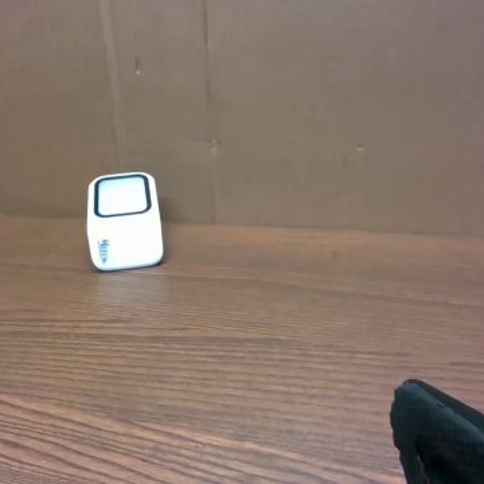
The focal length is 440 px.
required lateral move for the scanner at (124, 221) ... left
the scanner at (124, 221) forward distance from tips along the approach axis ... 0.418 m
